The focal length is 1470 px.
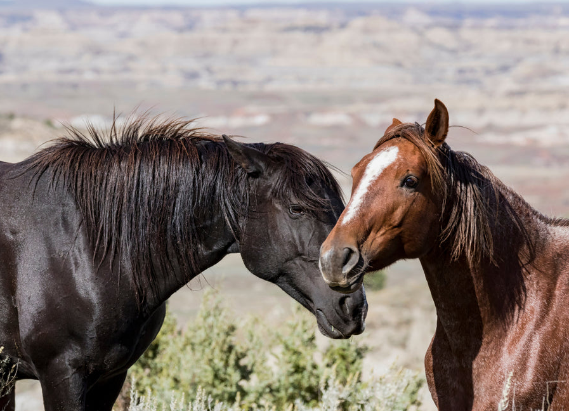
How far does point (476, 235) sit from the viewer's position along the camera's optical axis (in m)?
6.39

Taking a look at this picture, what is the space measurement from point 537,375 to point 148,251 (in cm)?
199

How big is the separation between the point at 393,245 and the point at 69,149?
2111 mm

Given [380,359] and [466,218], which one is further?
[380,359]

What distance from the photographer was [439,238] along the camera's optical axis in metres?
6.47

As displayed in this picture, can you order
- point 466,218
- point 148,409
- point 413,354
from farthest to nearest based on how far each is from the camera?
point 413,354 > point 148,409 > point 466,218

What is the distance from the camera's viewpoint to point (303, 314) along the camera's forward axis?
13040mm

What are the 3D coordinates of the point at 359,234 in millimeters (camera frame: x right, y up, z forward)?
(309, -118, 6021)

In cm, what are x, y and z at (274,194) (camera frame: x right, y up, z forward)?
(-4, 5, 694)

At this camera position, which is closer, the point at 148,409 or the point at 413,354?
the point at 148,409

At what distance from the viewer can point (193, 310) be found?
4497cm

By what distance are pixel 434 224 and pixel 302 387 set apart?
6498 millimetres

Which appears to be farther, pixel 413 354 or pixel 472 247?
pixel 413 354

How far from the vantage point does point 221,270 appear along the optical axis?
68.7m

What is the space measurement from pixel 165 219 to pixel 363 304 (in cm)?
111

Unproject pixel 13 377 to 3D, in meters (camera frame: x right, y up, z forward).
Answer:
(-1.33, -0.85, 7.24)

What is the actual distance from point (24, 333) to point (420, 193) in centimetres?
197

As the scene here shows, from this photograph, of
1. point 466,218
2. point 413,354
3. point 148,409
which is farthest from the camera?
point 413,354

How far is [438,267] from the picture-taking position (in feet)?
21.8

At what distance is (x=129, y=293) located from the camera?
6972mm

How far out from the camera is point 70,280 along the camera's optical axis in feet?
22.5

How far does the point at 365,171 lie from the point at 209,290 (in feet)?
26.4

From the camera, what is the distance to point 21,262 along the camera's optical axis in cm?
695
